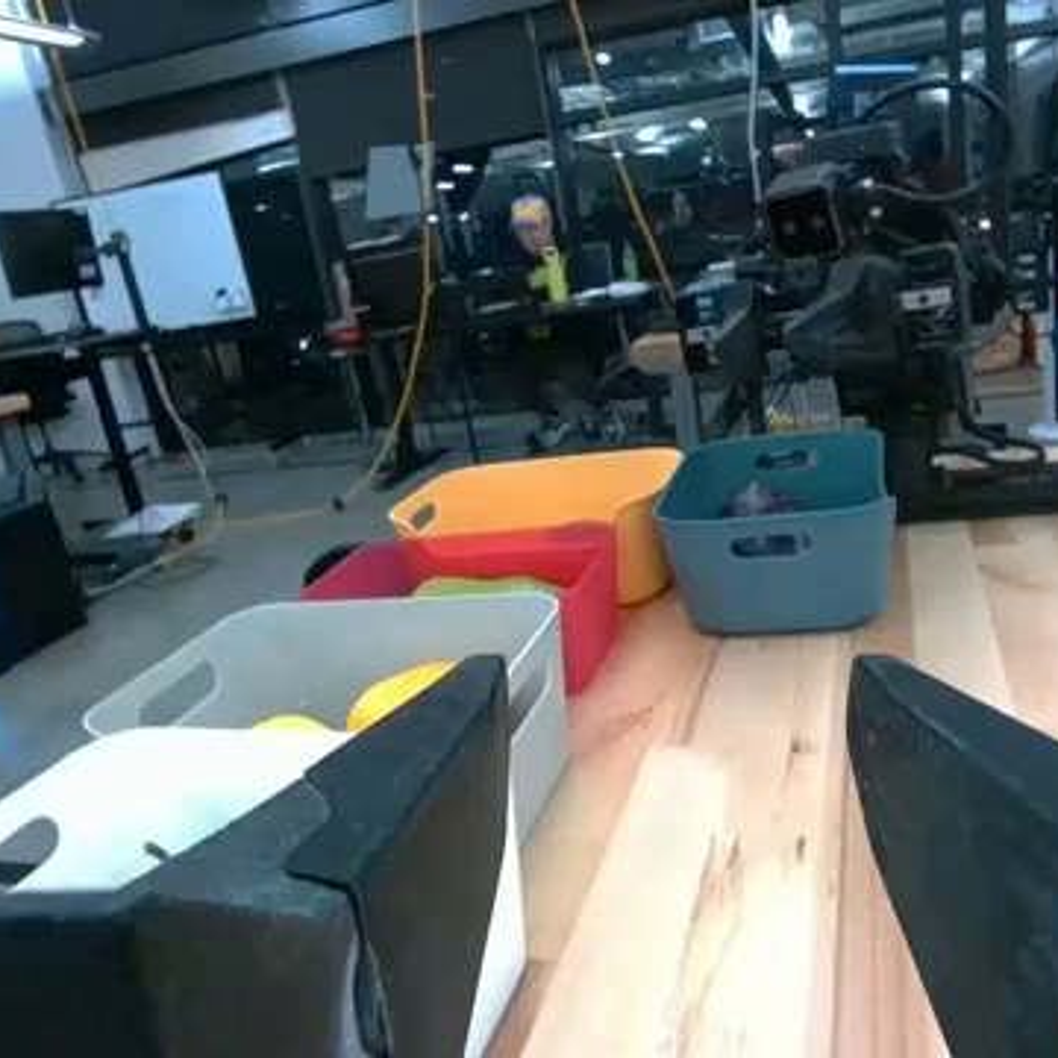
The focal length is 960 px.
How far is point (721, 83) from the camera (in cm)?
361.7
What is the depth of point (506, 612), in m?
0.484
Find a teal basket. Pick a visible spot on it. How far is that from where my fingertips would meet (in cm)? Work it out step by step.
Where the fingertips would meet: pixel (679, 704), depth ≈ 11.0 cm
Teal basket: pixel (783, 530), depth ≈ 54.5 cm
Ahead = object depth - fingertip depth = 54.5 - 11.0 = 43.5 cm
Right of the fingertips ≈ 9.9 cm
Down from the fingertips ≈ -2.3 cm
Distance = sqrt(ahead^2 + right^2 + down^2) = sqrt(43.5^2 + 9.9^2 + (-2.3)^2) = 44.7 cm
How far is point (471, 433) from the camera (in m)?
4.139
